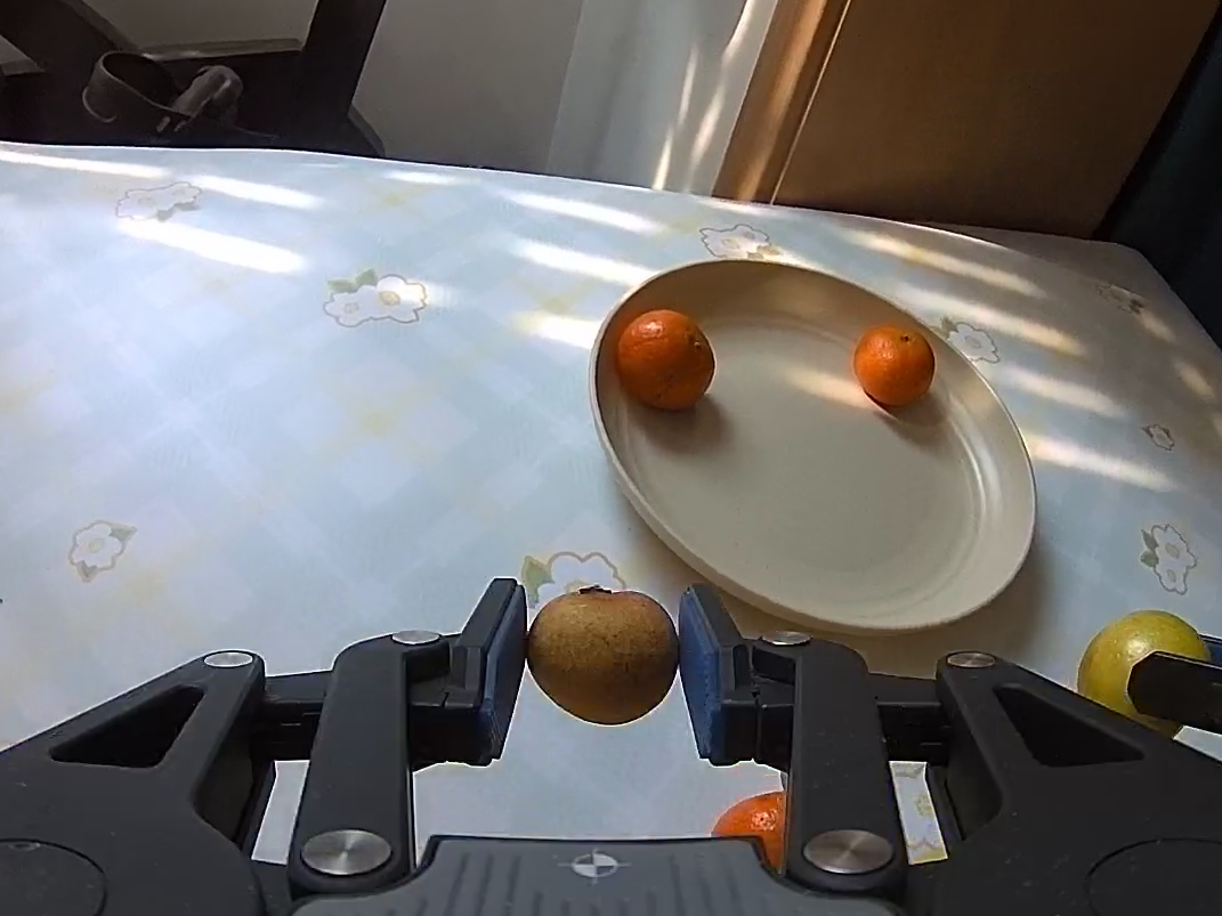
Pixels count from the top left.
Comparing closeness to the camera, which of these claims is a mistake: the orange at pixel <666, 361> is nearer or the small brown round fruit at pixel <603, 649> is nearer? the orange is nearer
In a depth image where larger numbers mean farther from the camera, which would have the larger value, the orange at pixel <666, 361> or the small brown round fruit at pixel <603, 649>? the orange
